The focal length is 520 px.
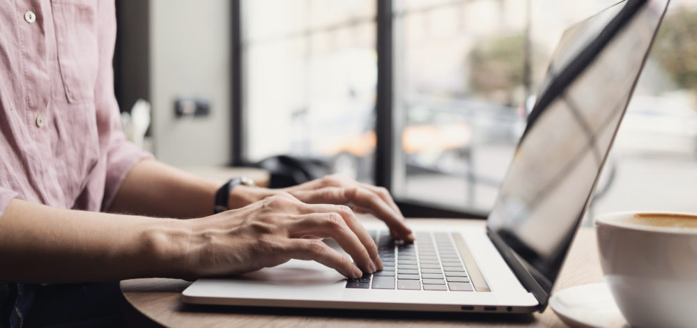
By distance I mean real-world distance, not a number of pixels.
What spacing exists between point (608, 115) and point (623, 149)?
330 centimetres

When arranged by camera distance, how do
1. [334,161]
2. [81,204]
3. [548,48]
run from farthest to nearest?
[334,161]
[548,48]
[81,204]

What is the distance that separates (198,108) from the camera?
404 centimetres

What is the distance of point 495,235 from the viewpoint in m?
0.73

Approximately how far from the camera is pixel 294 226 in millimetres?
542

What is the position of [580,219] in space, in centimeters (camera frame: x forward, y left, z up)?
(42, -19, -4)

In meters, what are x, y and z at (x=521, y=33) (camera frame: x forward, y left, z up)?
(2.42, -0.80, 0.61)

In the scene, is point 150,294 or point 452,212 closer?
point 150,294

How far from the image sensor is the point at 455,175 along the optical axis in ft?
10.9

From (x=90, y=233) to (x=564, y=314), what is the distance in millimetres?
446

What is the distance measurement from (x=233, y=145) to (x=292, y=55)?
0.90 metres

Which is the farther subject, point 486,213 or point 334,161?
point 334,161

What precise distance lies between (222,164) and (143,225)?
378 centimetres

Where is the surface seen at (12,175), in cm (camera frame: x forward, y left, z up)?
(67, 43, -2)

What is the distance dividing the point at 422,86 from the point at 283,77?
1275mm

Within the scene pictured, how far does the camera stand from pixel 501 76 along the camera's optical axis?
2.82 metres

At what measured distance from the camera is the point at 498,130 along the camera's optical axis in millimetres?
3096

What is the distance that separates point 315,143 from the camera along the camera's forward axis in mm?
3734

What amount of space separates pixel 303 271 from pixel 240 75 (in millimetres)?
3755

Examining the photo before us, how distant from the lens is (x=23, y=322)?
637mm

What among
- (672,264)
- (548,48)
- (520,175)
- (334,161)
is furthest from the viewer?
(334,161)

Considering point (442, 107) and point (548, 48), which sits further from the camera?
point (442, 107)

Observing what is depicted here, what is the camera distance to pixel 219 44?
4094 mm
